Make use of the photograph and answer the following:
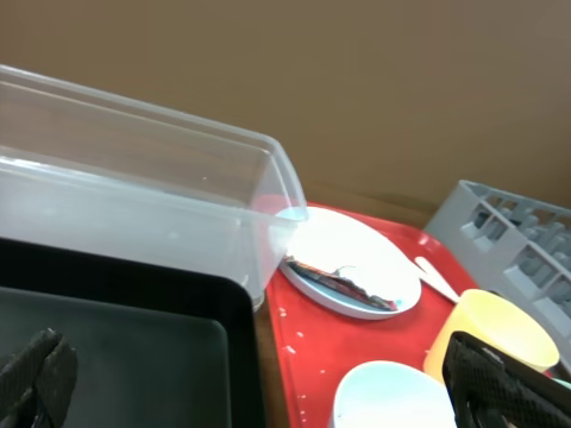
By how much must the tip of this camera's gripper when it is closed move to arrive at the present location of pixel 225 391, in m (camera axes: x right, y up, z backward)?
(-0.036, -0.094, -0.178)

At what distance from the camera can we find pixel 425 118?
2.110 feet

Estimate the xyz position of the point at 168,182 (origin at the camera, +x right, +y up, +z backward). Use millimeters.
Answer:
(-142, 38, -460)

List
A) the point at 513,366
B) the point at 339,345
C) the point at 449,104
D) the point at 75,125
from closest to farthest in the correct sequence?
the point at 513,366 < the point at 339,345 < the point at 75,125 < the point at 449,104

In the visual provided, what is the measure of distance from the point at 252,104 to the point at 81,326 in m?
0.411

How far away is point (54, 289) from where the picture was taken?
0.287 m

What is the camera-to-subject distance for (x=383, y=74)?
59.4 centimetres

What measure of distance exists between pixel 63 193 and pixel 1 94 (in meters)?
0.204

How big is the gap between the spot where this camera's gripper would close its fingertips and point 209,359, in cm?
21.7

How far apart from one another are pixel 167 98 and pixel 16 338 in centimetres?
40.2

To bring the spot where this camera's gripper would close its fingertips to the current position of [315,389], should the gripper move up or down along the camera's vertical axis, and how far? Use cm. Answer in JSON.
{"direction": "down", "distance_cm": 10.3}

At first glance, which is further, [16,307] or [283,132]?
[283,132]

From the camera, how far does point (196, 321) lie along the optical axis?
0.316 metres

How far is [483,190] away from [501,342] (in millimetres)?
363

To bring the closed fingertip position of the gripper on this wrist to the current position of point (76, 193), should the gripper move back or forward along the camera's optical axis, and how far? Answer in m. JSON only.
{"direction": "forward", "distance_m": 0.165}

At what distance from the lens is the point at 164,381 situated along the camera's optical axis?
0.263 metres

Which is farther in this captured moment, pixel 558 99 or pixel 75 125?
pixel 558 99

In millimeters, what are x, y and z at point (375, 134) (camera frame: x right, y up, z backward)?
(146, 130, -644)

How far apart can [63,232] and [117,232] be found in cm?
4.0

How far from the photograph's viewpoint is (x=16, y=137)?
39.7 cm

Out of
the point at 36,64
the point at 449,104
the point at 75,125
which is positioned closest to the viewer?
the point at 75,125

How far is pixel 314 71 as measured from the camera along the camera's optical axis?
0.574 m

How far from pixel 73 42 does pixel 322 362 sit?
20.02 inches

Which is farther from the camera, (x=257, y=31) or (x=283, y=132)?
(x=283, y=132)

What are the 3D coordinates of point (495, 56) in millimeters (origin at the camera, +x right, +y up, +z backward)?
(319, 241, -607)

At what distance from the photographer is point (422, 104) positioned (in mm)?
629

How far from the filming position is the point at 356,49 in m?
0.567
